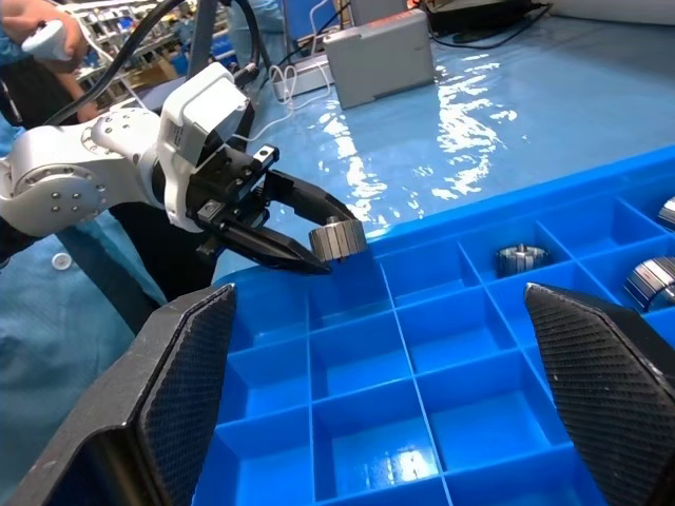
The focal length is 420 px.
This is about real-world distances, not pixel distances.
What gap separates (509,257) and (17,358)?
0.45 metres

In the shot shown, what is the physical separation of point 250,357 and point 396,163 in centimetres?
31.7

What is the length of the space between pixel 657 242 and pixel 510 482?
15.6 cm

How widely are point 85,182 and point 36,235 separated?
0.194 feet

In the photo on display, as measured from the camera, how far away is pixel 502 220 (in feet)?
0.86

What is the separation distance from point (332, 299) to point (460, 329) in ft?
0.29

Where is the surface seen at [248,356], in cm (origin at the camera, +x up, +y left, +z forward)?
(-6.0, 4.9, 25.0)

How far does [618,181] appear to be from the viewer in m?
0.25

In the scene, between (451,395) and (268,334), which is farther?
(268,334)

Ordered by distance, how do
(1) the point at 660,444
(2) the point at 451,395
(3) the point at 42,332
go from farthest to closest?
(3) the point at 42,332 → (2) the point at 451,395 → (1) the point at 660,444

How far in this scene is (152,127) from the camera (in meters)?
0.29

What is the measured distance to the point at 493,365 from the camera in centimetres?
20.0

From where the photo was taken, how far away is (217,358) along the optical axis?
0.09 meters

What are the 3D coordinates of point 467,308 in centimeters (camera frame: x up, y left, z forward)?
(-3.0, -7.9, 23.8)

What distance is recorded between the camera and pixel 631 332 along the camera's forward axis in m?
0.07

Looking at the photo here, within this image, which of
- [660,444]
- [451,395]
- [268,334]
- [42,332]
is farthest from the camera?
[42,332]

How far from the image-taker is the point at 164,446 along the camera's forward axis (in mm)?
63

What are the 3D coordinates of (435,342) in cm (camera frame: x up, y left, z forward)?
(-5.1, -6.2, 24.7)

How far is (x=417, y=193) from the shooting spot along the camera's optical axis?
0.42m

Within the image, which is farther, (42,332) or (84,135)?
(42,332)

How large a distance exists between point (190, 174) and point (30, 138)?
121mm

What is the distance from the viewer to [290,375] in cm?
26.0

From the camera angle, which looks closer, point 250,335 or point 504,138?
point 250,335
